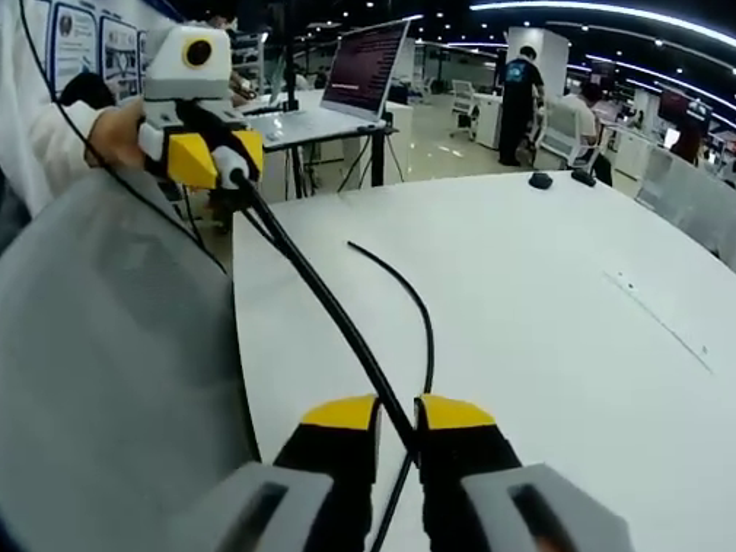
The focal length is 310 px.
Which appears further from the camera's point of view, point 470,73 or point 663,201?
point 470,73

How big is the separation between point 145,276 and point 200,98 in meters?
0.180

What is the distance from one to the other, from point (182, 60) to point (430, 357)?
369mm

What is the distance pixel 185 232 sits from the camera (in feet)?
1.167

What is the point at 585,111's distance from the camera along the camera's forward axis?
1.796 metres

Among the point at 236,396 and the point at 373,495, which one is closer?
the point at 373,495

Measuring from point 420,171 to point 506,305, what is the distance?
285.2cm

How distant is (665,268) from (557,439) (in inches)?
21.47

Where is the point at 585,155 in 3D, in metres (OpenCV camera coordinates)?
(1.918, -1.080, 2.089)

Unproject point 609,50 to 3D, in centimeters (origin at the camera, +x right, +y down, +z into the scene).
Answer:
(455.9, -441.1, 329.2)

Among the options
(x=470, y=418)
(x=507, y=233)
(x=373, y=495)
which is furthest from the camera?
(x=507, y=233)

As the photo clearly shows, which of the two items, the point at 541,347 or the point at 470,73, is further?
the point at 470,73

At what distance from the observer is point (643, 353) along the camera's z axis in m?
0.287

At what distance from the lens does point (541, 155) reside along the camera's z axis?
280.9 cm

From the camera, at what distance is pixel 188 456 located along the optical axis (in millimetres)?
196

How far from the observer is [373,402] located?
10.9 centimetres

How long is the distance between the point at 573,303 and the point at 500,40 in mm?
6475

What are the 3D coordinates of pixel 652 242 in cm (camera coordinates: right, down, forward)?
(71.4, -7.7, 52.7)

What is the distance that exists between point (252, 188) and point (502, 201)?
2.090ft

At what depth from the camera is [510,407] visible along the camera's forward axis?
0.265m

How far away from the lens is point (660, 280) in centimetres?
41.0

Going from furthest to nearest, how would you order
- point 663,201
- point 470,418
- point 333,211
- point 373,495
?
point 663,201
point 333,211
point 373,495
point 470,418

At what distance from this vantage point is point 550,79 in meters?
4.204
